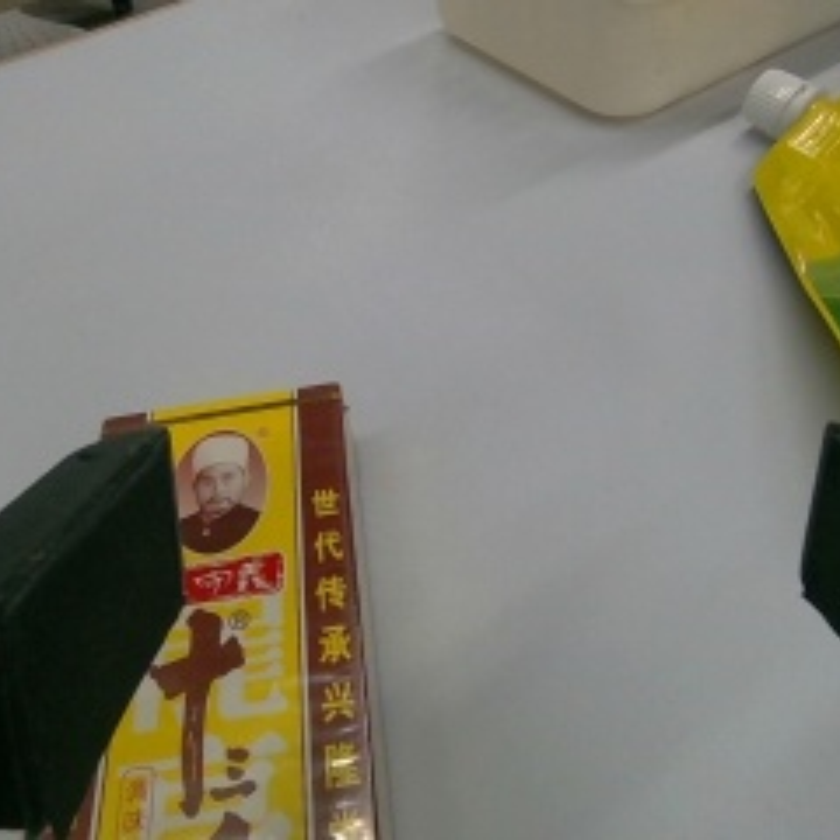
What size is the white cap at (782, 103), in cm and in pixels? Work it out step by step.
Real size: about 2.1 cm
Endpoints: (757, 78), (797, 118)
Size in the image = sqrt((797 - 757)^2 + (118 - 78)^2) = 57 px
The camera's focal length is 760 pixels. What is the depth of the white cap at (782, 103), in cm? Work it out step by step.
Distance from the camera = focal length * real size / size in the image = 760 * 2.1 / 57 = 28.0 cm
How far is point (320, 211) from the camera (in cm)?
27.2
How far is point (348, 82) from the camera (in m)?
0.332
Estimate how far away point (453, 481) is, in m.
0.193
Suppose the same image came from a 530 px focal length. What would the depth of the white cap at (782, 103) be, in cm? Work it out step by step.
Distance from the camera = focal length * real size / size in the image = 530 * 2.1 / 57 = 19.5 cm
